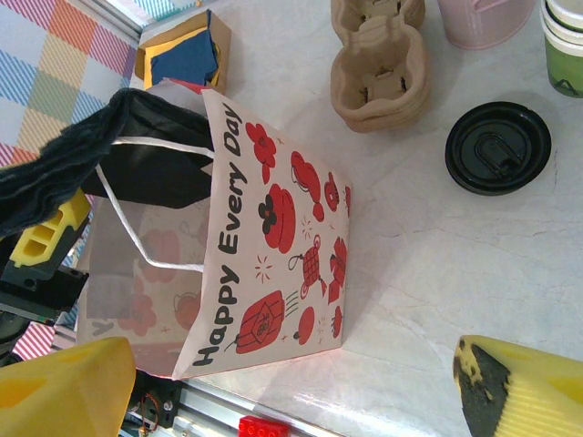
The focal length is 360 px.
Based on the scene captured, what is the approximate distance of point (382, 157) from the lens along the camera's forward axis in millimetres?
456

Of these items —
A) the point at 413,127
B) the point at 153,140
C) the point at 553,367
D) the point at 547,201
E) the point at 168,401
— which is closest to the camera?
the point at 553,367

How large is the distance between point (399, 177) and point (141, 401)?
1.714 feet

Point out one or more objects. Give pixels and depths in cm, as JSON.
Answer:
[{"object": "lidless green cup", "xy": [565, 64], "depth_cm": 30.2}, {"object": "brown cardboard carrier", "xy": [378, 64], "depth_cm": 42.8}, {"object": "dark navy napkin", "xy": [54, 177], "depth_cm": 16.8}, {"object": "red-and-white paper bag", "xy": [273, 228], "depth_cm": 28.3}, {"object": "loose black lid", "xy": [498, 147], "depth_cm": 36.1}]

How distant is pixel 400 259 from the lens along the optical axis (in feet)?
1.366

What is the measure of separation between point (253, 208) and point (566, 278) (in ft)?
0.981

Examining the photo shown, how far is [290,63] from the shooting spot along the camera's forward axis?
22.78 inches

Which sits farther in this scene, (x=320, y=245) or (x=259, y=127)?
(x=320, y=245)

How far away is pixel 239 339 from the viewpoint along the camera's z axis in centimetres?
25.0

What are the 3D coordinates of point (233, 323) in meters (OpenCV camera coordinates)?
(-0.036, 0.070, 0.241)

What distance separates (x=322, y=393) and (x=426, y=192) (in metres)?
0.271

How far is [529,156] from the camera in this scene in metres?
0.348

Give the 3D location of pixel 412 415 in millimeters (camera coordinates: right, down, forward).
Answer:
(132, 207, 375)

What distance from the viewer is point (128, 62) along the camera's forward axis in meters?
0.917

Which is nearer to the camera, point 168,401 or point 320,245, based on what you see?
point 320,245

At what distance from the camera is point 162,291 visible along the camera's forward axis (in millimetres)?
358

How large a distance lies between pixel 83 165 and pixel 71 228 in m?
0.075

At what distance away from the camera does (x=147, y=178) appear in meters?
0.255
